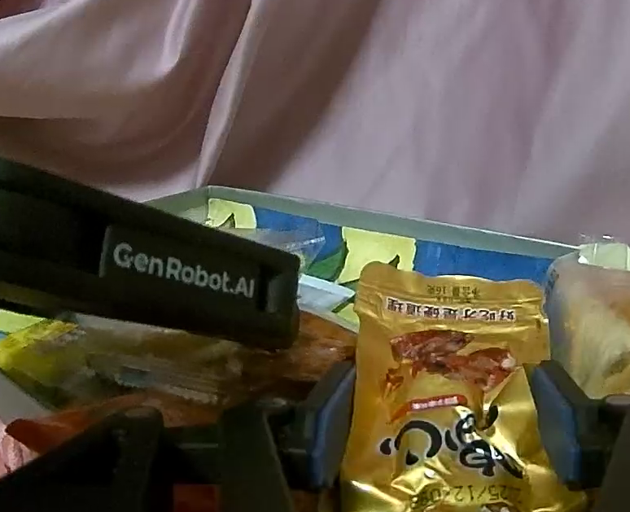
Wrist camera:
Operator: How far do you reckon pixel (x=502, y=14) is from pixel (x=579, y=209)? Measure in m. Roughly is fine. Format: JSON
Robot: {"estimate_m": 0.16}
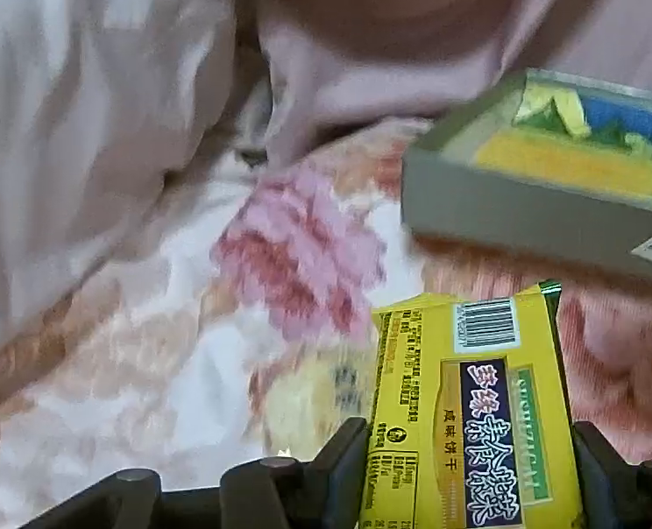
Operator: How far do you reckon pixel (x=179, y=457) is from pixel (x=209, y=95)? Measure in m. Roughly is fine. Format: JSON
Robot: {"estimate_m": 0.24}
